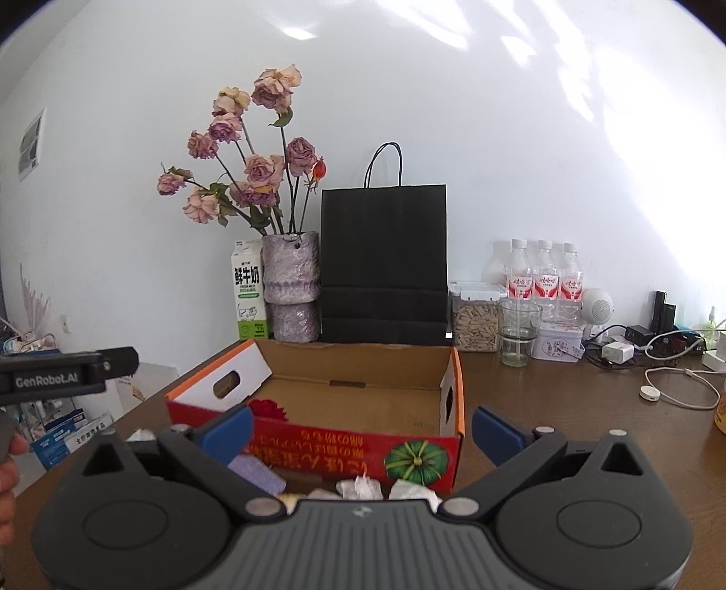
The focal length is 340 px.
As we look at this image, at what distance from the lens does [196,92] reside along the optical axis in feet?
2.363

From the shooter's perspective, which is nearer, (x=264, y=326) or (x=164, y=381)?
(x=264, y=326)

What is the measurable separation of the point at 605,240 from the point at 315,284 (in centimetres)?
67.8

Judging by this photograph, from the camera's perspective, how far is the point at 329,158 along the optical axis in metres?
0.710

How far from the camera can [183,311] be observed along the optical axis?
0.921 metres

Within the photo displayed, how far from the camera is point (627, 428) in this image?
0.344 meters

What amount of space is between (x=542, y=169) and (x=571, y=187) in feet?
0.260

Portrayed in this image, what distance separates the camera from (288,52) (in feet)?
2.111

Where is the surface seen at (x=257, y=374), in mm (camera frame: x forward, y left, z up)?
(527, 172, -76)

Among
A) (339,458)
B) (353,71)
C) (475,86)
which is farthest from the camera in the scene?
(353,71)

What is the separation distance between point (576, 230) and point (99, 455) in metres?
0.824

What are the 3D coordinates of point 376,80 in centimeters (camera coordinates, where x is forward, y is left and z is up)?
(63.1, -2.9, 57.4)

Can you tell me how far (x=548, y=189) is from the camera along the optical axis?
2.032 feet

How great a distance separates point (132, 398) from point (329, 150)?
3.828 ft

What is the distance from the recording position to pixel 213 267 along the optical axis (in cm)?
85.6

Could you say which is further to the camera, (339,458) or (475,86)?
(475,86)

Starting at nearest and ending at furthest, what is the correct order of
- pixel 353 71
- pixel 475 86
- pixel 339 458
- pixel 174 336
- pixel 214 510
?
pixel 214 510 → pixel 339 458 → pixel 475 86 → pixel 353 71 → pixel 174 336

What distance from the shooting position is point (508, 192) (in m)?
0.644

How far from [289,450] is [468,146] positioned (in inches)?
26.74

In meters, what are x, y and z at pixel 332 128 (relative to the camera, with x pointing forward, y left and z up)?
(0.687, 0.072, 0.463)

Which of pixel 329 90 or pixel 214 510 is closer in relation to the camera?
pixel 214 510

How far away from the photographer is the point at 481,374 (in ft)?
1.814

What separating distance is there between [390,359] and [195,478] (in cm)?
45.1
